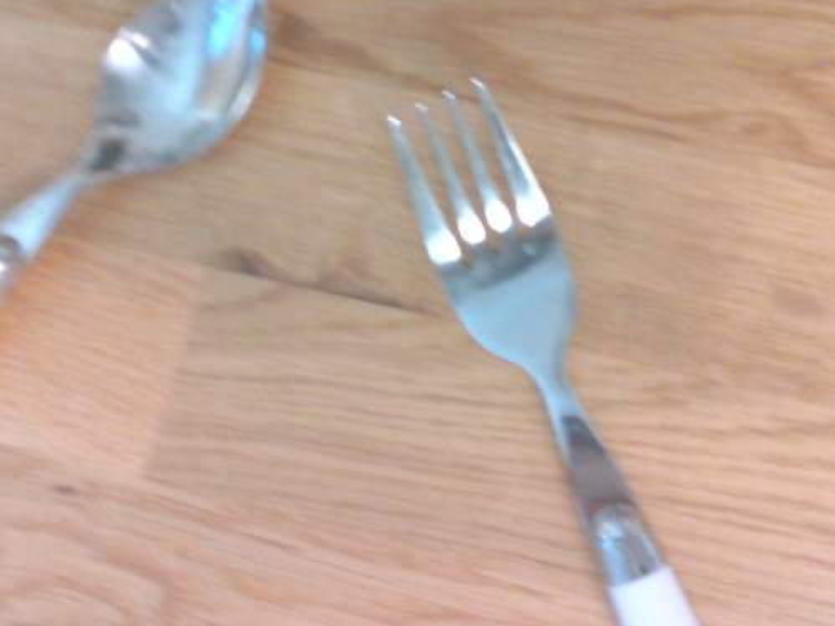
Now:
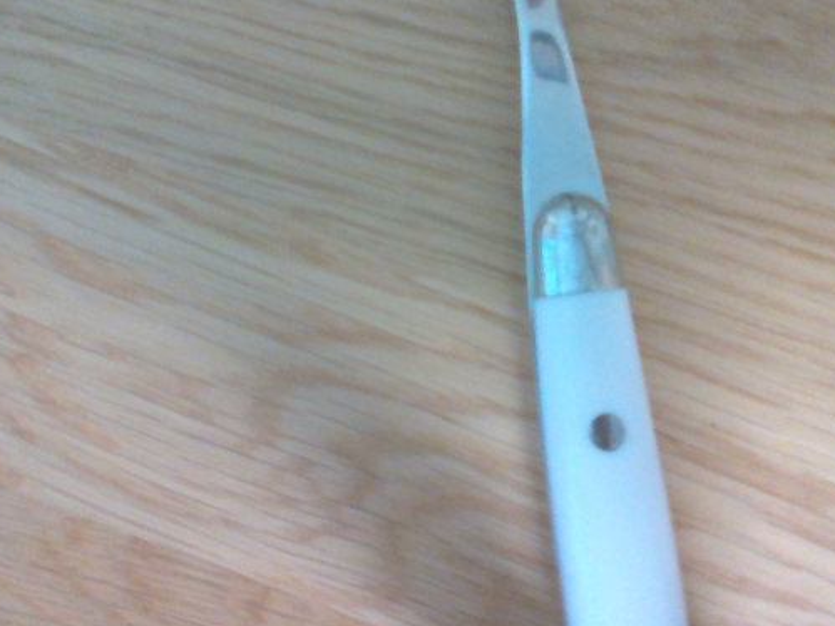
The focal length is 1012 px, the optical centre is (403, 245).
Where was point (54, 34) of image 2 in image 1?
[222, 433]
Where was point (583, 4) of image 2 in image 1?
[575, 369]
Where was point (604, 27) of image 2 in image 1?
[592, 384]
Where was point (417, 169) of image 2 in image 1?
[476, 496]
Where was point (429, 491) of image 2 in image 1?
out of view
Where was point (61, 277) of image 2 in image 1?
[248, 597]
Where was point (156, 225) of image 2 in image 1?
[305, 555]
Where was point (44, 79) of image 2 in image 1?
[219, 465]
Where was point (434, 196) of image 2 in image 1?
[490, 514]
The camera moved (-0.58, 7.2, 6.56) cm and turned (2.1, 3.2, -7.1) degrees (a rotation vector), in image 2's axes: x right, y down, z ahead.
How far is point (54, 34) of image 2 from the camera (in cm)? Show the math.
Same point in image 1: (222, 433)
Lens distortion: small
With the camera's turn undone = (222, 433) rotated by (-2.1, -3.2, 7.1) degrees = (137, 446)
Shift in y = 446 - 34 = 412 px
Pixels from centre = 446 - 245 = 201 px
Depth = (focal length * move down - pixels from centre * move ahead) / shift = (1012 * 7.2 - 201 * 6.56) / 412 = (7286.4 - 1318.56) / 412 = 5967.84 / 412 = 14.5 cm
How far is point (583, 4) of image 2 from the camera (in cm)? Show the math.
Same point in image 1: (575, 369)
Lens distortion: small
With the camera's turn undone = (575, 369) rotated by (-2.1, -3.2, 7.1) degrees = (499, 423)
Shift in y = 423 - 4 = 419 px
Pixels from centre = 423 - 245 = 178 px
Depth = (focal length * move down - pixels from centre * move ahead) / shift = (1012 * 7.2 - 178 * 6.56) / 419 = (7286.4 - 1167.68) / 419 = 6118.72 / 419 = 14.6 cm
